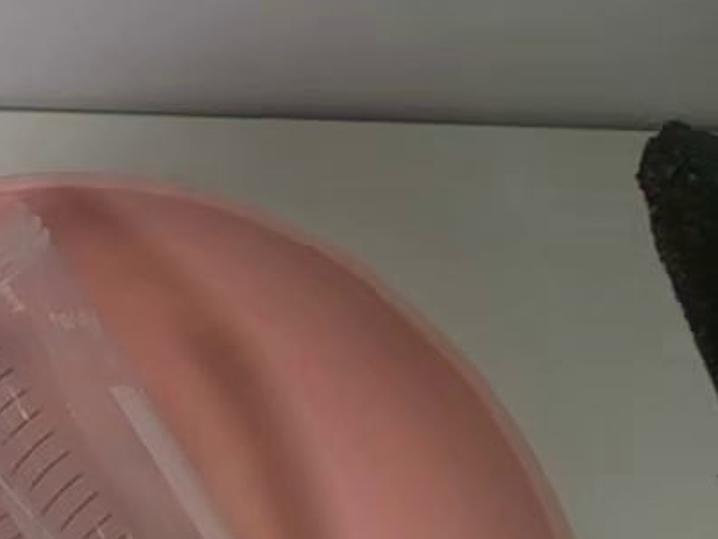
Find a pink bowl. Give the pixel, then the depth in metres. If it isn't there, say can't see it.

(x=434, y=491), 0.197 metres

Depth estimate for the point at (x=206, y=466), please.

0.228 metres

